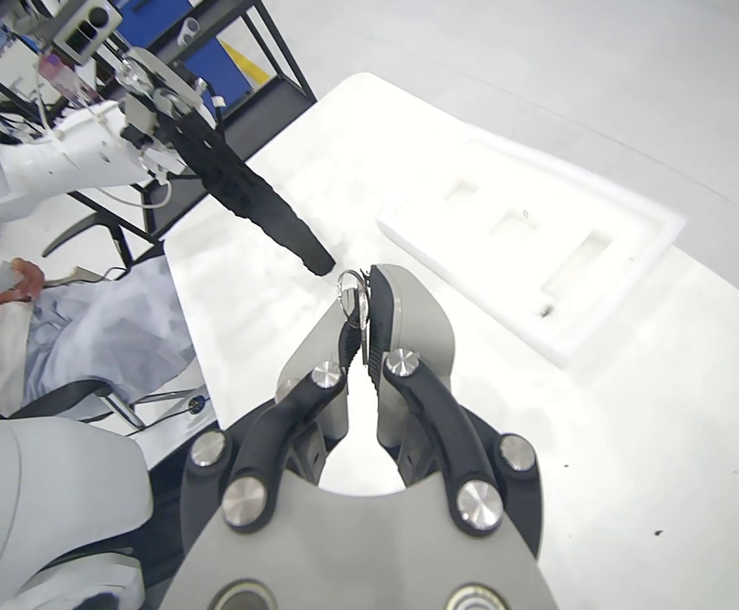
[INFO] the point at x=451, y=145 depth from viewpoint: 450 mm
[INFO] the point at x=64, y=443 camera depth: 398 mm
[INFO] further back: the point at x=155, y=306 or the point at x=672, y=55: the point at x=672, y=55
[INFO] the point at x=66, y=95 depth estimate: 769 mm
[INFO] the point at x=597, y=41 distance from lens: 1170 mm
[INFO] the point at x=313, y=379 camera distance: 84 mm
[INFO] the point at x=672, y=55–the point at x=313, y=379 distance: 1816 mm
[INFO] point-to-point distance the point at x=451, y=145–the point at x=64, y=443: 682 mm
